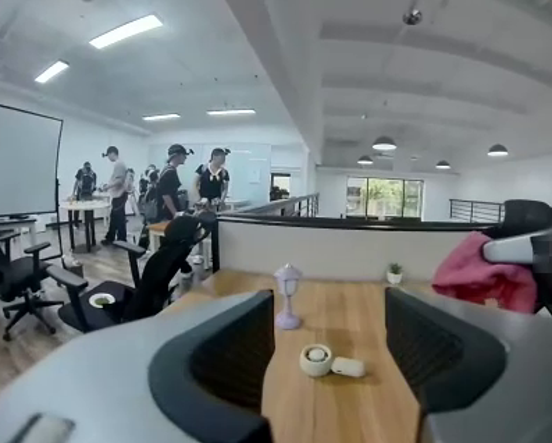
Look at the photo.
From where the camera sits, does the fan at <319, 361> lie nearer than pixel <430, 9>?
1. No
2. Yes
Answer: 2.
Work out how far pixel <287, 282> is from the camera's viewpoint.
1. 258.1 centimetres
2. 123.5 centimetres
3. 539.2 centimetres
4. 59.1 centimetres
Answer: 4.
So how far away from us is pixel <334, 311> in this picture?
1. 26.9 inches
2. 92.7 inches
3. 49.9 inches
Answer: 1.
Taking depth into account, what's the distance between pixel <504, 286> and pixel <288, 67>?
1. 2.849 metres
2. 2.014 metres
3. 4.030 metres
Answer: 2.
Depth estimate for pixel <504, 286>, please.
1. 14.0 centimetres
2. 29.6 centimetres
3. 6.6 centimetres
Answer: 1.
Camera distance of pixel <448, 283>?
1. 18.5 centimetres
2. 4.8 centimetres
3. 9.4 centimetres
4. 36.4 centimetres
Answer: 1.
